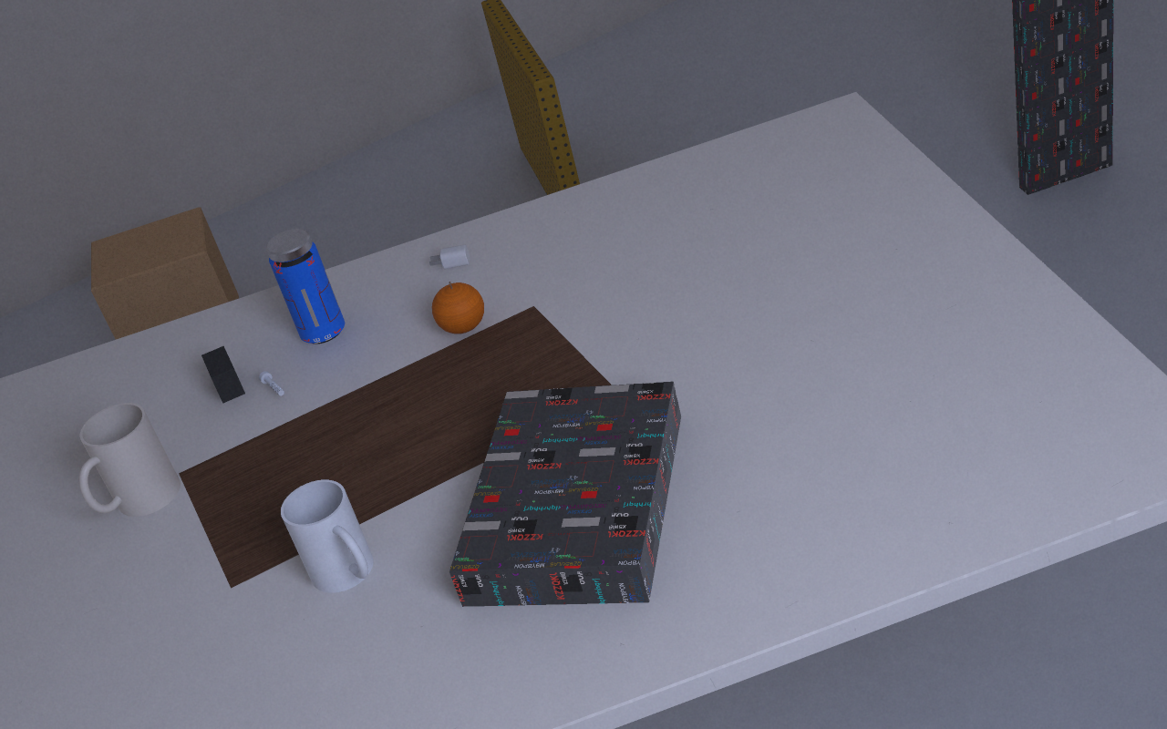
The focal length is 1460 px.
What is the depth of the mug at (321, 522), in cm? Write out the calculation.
Physical size ≈ 11.9 cm
Endpoints: (304, 484), (351, 587)
Size in pixels = √((351 − 304)² + (587 − 484)²) = 113 px
Distance from the camera = focal length × physical size / size in pixels = 1460 × 11.9 / 113 = 153.8 cm
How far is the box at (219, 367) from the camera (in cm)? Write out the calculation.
Physical size ≈ 7.0 cm
Endpoints: (212, 351), (234, 398)
Size in pixels = √((234 − 212)² + (398 − 351)²) = 52 px
Distance from the camera = focal length × physical size / size in pixels = 1460 × 7.0 / 52 = 196.5 cm
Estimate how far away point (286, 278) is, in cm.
186.4
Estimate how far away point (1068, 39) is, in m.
3.188
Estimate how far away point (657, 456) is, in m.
1.528
